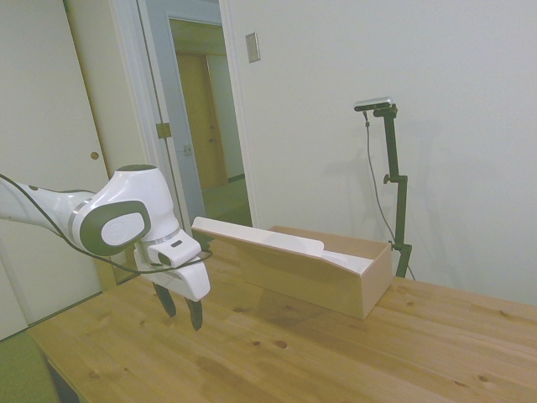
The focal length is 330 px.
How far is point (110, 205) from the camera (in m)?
0.524
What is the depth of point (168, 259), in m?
0.586
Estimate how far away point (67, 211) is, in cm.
55.2
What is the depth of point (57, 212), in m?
0.567
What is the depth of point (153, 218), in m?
0.588
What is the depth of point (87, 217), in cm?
50.7
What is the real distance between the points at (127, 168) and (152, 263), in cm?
18.9
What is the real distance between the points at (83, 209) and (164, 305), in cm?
30.0
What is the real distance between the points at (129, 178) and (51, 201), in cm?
14.0
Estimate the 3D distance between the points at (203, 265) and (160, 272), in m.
0.106
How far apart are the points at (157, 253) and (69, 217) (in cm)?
15.4
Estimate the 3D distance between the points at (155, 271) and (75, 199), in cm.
20.6
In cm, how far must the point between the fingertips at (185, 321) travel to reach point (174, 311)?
4.1
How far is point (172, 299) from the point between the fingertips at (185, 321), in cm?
5.7
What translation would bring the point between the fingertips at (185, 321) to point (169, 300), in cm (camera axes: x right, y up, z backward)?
-3.8, 4.2, -1.2
